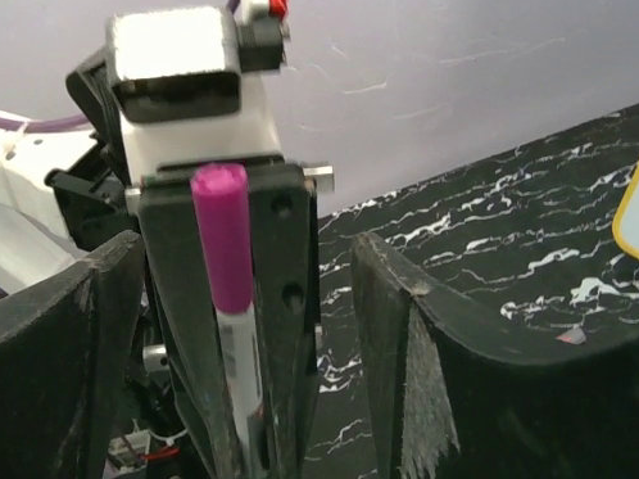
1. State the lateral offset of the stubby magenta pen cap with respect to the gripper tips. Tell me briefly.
Estimate: 0.002 m left.
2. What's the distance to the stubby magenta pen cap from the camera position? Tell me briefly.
Estimated at 0.132 m.
